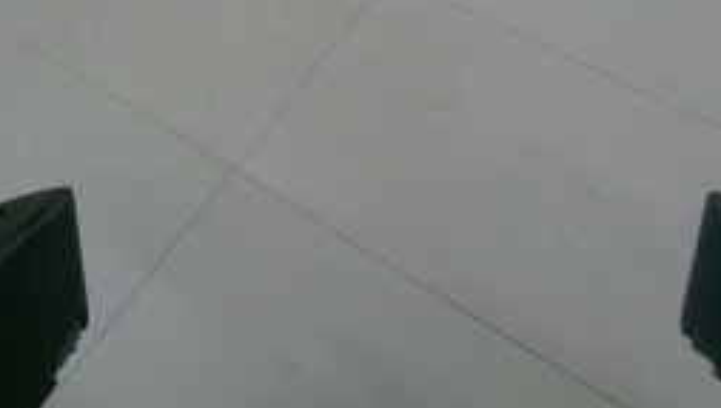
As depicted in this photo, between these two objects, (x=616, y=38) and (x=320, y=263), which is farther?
(x=616, y=38)

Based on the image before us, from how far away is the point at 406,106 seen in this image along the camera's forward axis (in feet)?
0.655

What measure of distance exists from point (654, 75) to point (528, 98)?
0.137 feet

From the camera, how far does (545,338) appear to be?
6.75 inches

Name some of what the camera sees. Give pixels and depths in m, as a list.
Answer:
- bare white table (363,124): 0.197 m

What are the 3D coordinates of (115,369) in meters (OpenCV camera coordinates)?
(-0.067, 0.045, 0.167)

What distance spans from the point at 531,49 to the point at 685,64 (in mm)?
49

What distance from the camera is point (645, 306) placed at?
0.574ft

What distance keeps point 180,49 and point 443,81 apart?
0.090 m

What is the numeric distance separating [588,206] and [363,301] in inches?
2.84

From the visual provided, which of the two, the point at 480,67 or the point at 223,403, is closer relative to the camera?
the point at 223,403

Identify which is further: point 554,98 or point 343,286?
point 554,98

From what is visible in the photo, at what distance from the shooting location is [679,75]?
20.4cm

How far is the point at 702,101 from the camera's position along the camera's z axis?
7.89 inches

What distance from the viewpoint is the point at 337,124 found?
0.197m

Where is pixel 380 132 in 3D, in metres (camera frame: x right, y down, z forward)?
(0.006, -0.023, 0.196)

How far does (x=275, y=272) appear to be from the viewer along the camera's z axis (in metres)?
0.178

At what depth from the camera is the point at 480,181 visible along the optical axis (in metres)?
0.190
